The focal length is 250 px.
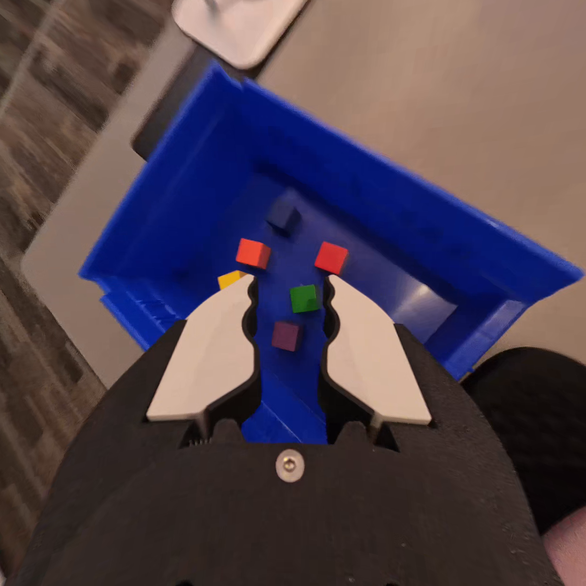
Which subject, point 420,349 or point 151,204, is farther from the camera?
point 151,204

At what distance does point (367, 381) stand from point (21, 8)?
10.510 ft

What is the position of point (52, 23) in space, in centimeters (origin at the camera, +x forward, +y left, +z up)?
(158.9, 155.3, 174.0)

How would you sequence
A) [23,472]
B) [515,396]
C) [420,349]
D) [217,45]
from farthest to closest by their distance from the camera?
1. [23,472]
2. [217,45]
3. [515,396]
4. [420,349]

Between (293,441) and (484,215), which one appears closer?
(484,215)

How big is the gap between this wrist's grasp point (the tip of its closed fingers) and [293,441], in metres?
0.15

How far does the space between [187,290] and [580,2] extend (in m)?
0.46

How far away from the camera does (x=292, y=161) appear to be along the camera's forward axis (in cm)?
23.8

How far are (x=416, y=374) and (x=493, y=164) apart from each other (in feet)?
0.82

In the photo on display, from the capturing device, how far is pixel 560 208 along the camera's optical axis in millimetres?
207

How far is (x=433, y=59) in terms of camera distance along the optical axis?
0.24 meters

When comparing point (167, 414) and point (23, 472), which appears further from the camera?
point (23, 472)

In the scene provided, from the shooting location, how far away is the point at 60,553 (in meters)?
0.04

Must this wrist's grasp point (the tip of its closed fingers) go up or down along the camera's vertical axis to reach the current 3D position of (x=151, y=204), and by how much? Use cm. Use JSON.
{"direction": "up", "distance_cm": 7.3}

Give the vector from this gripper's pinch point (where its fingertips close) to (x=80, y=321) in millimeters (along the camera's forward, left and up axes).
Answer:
(210, 305, -49)

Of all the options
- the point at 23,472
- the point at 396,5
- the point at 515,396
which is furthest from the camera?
the point at 23,472

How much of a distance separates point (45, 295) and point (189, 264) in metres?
0.27

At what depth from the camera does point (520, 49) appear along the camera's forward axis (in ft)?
0.73

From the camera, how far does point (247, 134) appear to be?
0.818 feet

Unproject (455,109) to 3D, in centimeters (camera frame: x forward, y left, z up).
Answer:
(23.4, -15.5, 17.5)

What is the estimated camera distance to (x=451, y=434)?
0.06 metres

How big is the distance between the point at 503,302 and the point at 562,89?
0.20 metres

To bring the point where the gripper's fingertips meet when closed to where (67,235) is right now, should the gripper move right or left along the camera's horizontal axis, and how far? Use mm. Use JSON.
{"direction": "left", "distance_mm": 340}

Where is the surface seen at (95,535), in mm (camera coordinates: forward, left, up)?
(40, 32, -40)

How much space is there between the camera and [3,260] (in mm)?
1599

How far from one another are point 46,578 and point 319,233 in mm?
258

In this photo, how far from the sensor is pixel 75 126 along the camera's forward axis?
146.4cm
